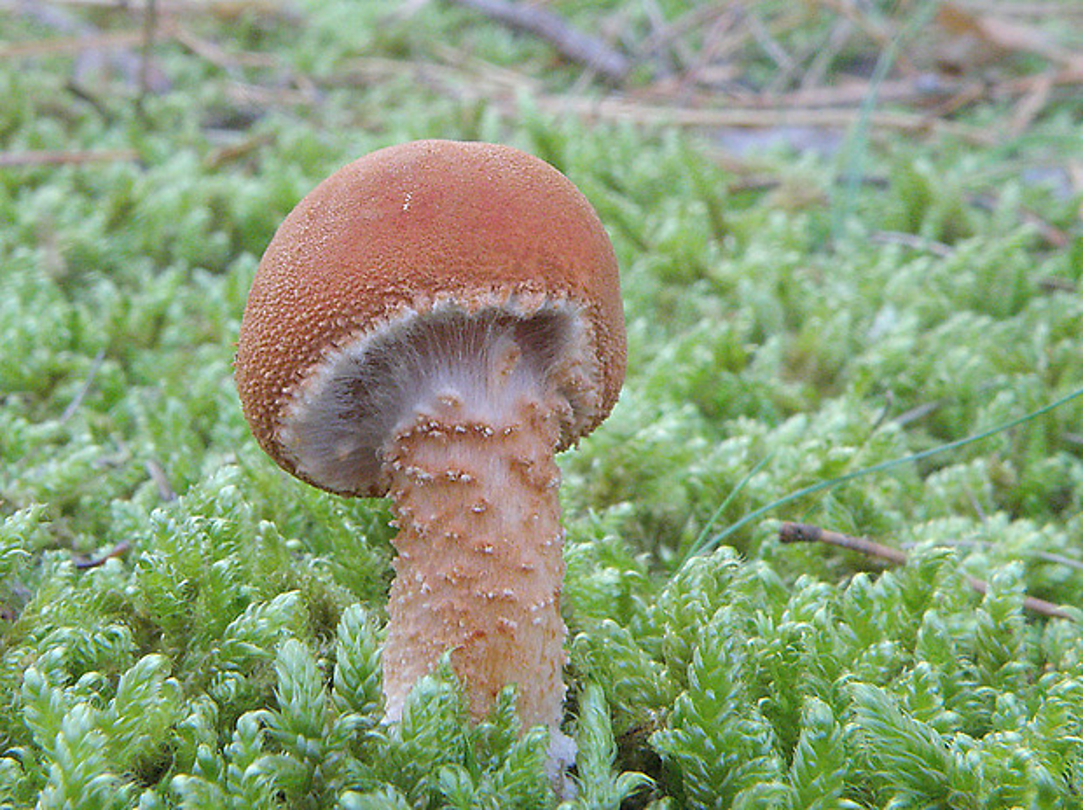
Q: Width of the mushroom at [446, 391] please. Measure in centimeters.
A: 3.5 centimeters.
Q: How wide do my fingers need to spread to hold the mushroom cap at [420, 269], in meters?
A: 0.033 meters.
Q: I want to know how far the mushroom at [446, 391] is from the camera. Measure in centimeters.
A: 12.7 centimeters.
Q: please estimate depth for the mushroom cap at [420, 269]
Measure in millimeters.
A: 119 millimeters.
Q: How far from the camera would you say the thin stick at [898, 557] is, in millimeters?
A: 159 millimeters.
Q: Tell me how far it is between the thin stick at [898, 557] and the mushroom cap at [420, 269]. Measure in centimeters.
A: 7.1 centimeters.
